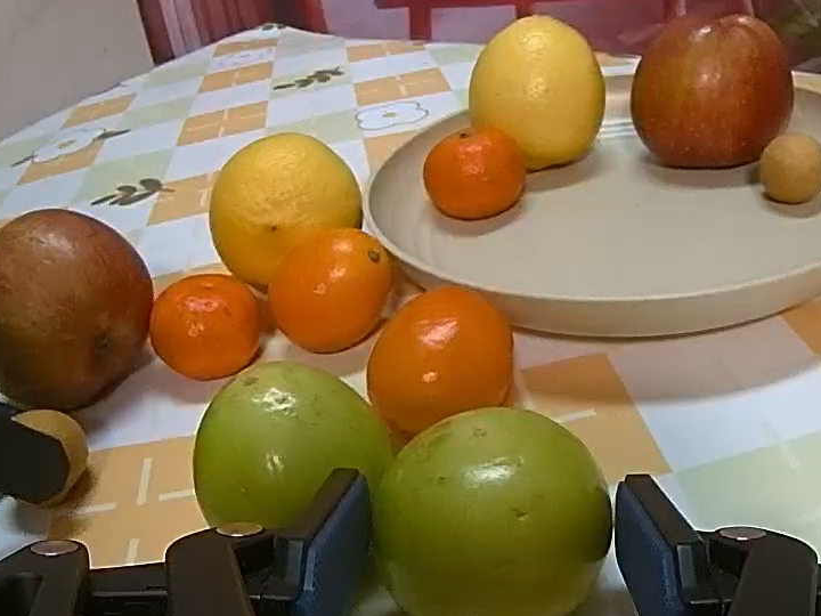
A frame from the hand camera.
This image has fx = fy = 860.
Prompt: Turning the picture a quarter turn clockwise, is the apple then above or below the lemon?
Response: below

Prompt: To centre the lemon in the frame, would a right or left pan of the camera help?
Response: right

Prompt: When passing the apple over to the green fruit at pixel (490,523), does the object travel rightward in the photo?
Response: no

